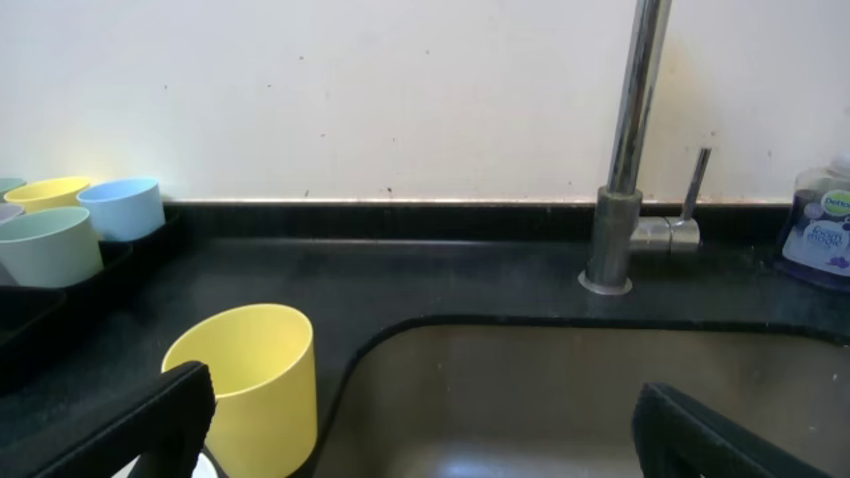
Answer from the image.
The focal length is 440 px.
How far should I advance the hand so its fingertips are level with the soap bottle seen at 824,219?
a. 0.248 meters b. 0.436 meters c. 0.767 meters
a. 0.248 meters
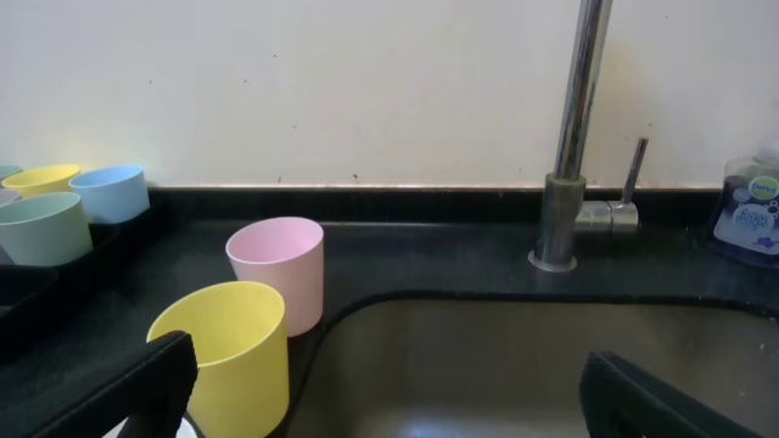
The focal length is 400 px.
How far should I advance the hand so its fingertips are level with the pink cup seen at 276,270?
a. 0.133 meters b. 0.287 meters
a. 0.133 meters
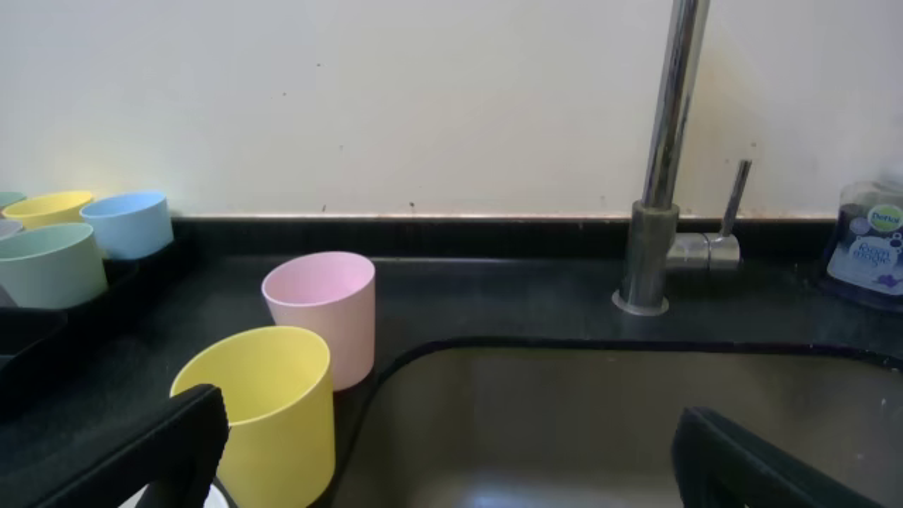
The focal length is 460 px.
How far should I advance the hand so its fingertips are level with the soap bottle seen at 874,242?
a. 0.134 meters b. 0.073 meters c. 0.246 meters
c. 0.246 meters
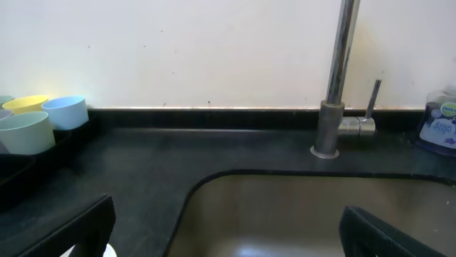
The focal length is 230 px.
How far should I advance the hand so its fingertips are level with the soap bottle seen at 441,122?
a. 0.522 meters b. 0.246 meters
b. 0.246 meters
